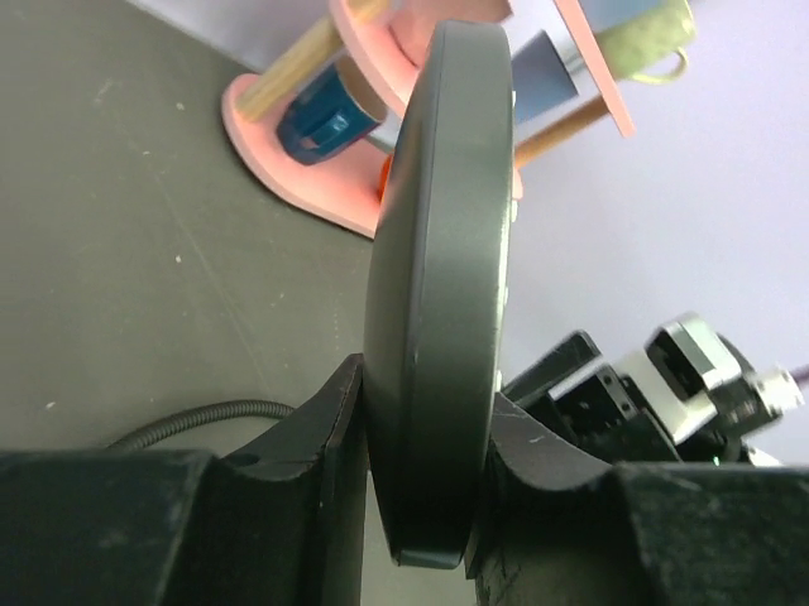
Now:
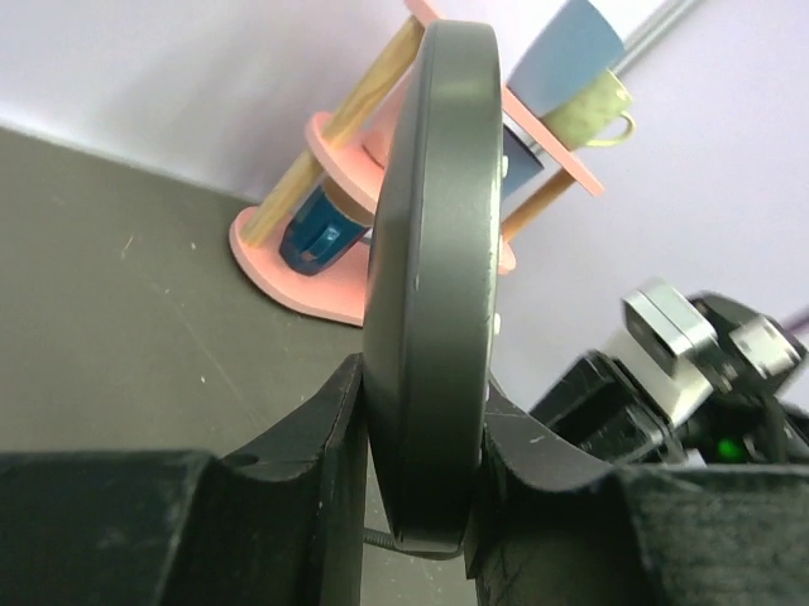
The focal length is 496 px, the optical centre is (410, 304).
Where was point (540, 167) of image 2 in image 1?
[574, 92]
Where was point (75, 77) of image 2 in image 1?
out of view
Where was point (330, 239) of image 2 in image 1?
[336, 128]
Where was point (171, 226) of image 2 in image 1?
[157, 78]
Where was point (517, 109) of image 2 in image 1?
[575, 14]
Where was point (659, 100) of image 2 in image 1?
[710, 43]
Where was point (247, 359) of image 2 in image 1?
[228, 244]
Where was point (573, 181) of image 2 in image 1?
[607, 114]
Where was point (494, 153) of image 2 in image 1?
moved
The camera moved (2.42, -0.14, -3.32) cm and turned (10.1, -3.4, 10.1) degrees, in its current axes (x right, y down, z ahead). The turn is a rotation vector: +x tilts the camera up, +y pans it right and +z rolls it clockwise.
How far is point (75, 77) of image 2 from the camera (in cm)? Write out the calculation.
Same point in image 1: out of view, so can't triangulate
Depth ≈ 51.3 cm
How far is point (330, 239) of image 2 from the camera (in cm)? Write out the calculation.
Same point in image 1: (336, 128)
Lens distortion: small
Corrected for the turn = (336, 128) rotated by (-10.1, 3.4, -10.1) degrees = (348, 234)
Parallax in x = 348 − 330 = 18 px
Pixels from centre = 348 − 410 = -62 px
Depth = (focal length × move right − pixels from centre × move ahead) ÷ parallax = (496 × 2.42 − (-62) × (-3.32)) ÷ 18 = (1200.32 − 205.84) ÷ 18 = 994.48 ÷ 18 = 55.2 cm
